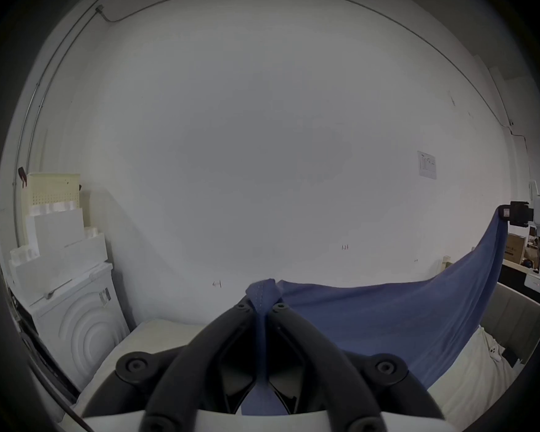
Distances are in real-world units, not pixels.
distance between the spot at 208,81 and the spot at 169,144: 39 centimeters.
the spot at 178,141 distance from lens: 73 centimeters.
the spot at 208,81 z distance from camera: 70 centimeters.
the spot at 169,144 distance from lens: 72 centimeters.
range to the spot at 245,74: 70 centimeters.
depth to the spot at 141,140: 71 centimeters.
